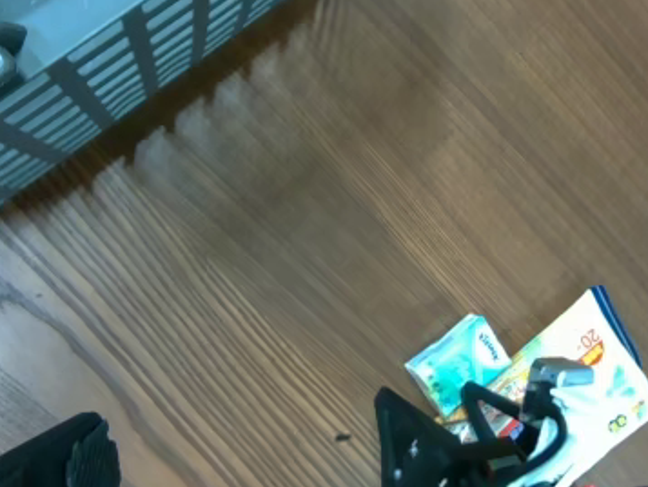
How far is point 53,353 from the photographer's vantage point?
1.481 feet

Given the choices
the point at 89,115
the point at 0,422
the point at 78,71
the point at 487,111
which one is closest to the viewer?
the point at 78,71

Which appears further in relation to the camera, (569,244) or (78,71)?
(569,244)

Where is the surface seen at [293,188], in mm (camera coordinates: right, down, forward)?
(-22, -44, 479)

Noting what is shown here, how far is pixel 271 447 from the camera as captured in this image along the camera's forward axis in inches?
18.59

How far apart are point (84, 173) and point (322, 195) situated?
0.174 metres

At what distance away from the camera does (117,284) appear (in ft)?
1.503

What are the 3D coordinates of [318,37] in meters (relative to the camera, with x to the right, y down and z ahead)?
(-0.003, -0.168, 0.485)

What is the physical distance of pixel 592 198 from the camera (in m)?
0.521

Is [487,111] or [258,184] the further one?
[487,111]

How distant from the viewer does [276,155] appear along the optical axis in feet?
1.567

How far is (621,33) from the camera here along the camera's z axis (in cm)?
53.1

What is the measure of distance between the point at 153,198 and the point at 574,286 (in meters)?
0.366

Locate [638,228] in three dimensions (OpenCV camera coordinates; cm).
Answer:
(30.1, -1.5, 52.7)

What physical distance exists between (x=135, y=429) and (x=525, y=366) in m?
0.317

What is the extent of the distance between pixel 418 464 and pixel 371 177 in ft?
0.767

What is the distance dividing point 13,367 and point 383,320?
10.59 inches

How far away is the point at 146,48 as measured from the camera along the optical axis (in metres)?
0.329

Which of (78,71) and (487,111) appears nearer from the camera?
(78,71)

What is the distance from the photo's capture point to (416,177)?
0.495m

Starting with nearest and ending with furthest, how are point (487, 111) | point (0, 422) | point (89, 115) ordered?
point (89, 115)
point (0, 422)
point (487, 111)

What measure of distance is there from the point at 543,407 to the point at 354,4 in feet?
1.150

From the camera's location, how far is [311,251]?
48.0 cm
